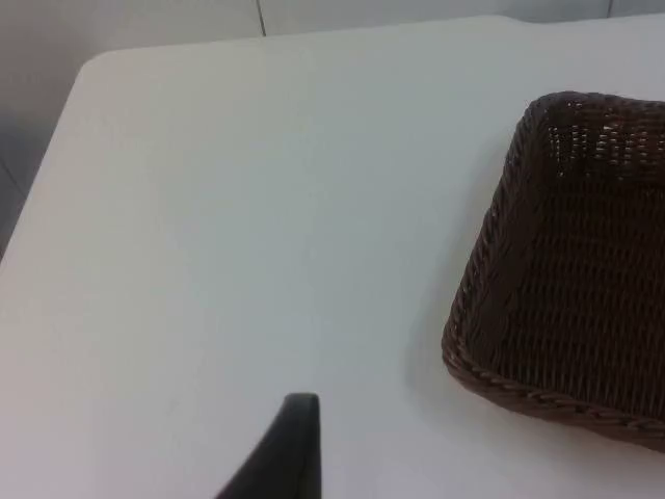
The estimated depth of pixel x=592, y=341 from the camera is 442 mm.
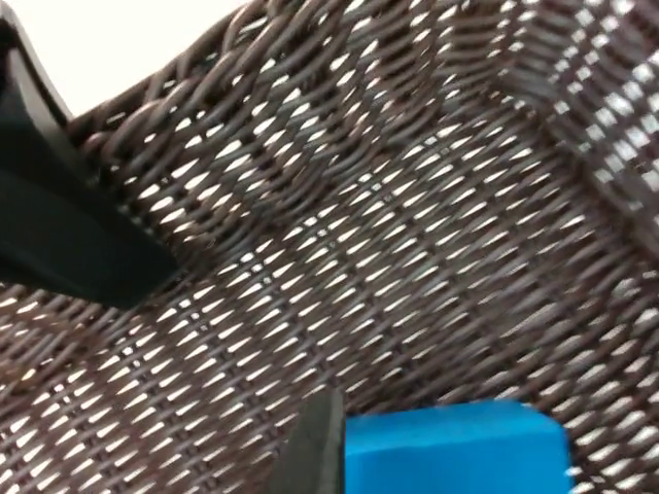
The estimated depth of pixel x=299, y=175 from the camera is 210 mm.
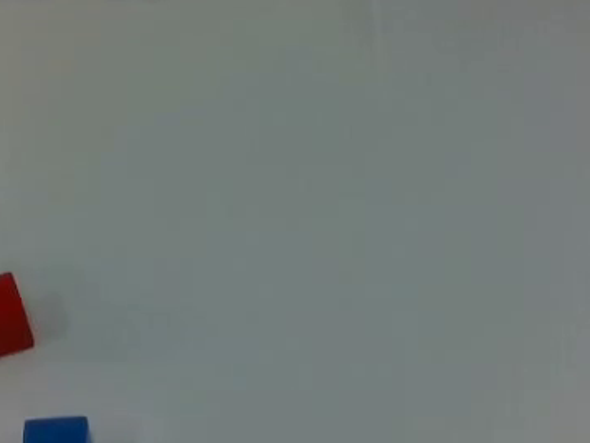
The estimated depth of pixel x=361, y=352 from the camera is 510 mm.
